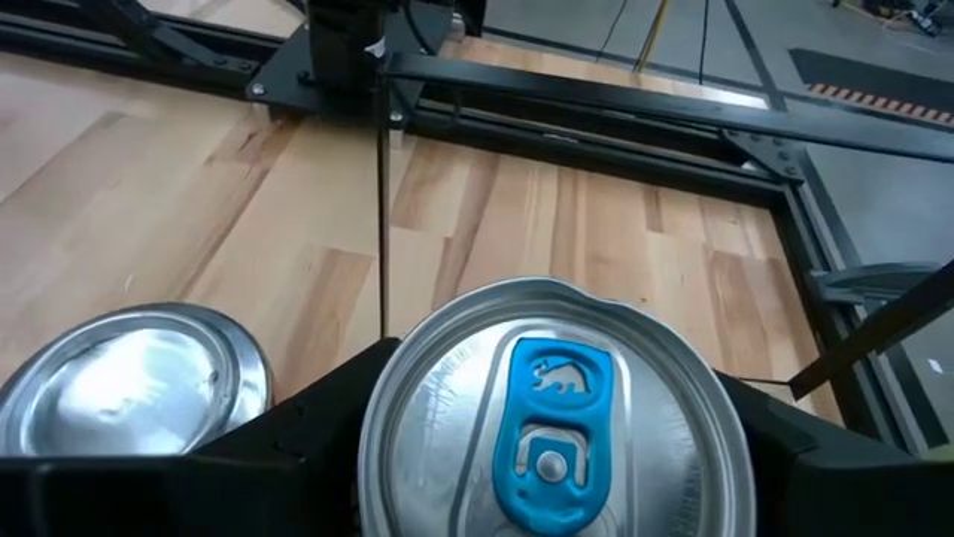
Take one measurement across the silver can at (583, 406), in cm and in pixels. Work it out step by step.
Actual span ≈ 5.3 cm
Edge pixels: (368, 407), (732, 406)
Apparent span = sqrt((732 - 368)^2 + (407 - 406)^2) = 364 px
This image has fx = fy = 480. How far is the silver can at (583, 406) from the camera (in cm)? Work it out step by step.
Depth = focal length * actual span / apparent span = 480 * 5.3 / 364 = 7.0 cm
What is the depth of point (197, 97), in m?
0.381
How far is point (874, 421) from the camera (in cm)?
24.7
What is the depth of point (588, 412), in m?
0.066
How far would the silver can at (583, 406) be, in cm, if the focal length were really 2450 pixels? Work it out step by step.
Depth = focal length * actual span / apparent span = 2450 * 5.3 / 364 = 35.7 cm
